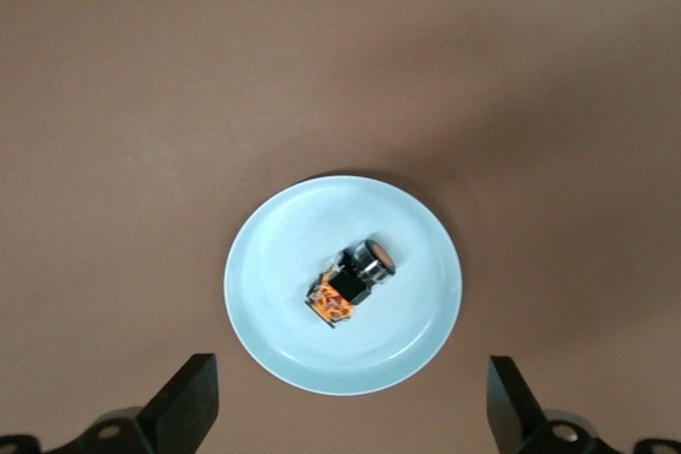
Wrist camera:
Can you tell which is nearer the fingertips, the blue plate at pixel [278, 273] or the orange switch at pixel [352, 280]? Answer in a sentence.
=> Among the blue plate at pixel [278, 273] and the orange switch at pixel [352, 280], the end effector's fingertips are closer to the orange switch.
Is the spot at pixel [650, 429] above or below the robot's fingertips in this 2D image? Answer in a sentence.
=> The spot at pixel [650, 429] appears below the robot's fingertips in the 2D image.
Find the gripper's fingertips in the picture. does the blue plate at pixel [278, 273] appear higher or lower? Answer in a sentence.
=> In the picture, the blue plate at pixel [278, 273] appears higher than the gripper's fingertips.
